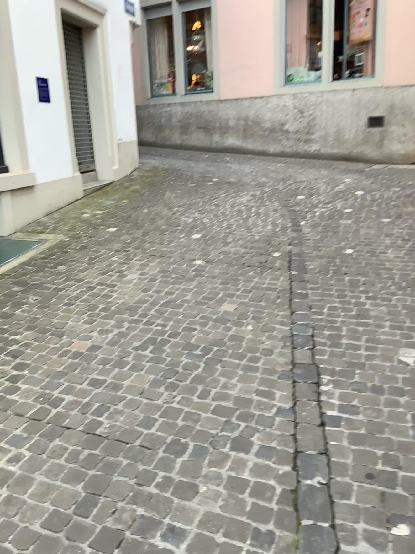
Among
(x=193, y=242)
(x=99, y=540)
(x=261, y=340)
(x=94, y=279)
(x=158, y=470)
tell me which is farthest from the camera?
(x=193, y=242)

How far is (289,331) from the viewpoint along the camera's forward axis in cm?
319

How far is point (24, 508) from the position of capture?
6.19 ft

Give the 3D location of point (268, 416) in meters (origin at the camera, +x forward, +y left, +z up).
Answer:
(2.40, -0.29, -0.66)

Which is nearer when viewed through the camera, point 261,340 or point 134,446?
point 134,446

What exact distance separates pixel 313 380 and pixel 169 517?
1125 mm

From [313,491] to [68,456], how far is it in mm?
1020

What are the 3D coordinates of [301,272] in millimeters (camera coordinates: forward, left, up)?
(4135, -777, 36)

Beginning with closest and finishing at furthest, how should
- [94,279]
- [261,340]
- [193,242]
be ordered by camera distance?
1. [261,340]
2. [94,279]
3. [193,242]

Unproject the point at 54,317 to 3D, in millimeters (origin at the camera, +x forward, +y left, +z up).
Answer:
(3423, 1042, -275)

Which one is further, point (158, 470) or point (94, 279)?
point (94, 279)

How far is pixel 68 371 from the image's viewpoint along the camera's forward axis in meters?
2.77

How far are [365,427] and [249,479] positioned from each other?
0.62 metres

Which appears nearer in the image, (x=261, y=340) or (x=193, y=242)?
(x=261, y=340)

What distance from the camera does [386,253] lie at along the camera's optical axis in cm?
440

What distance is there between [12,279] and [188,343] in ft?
6.09

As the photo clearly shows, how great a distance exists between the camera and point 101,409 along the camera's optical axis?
2.45m

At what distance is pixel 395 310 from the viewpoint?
133 inches

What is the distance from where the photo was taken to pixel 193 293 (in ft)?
12.4

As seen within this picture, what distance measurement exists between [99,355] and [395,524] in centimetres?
179

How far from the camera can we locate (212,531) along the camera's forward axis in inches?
70.6

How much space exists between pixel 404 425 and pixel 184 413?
1.01 m

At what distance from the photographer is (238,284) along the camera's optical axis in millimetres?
3938
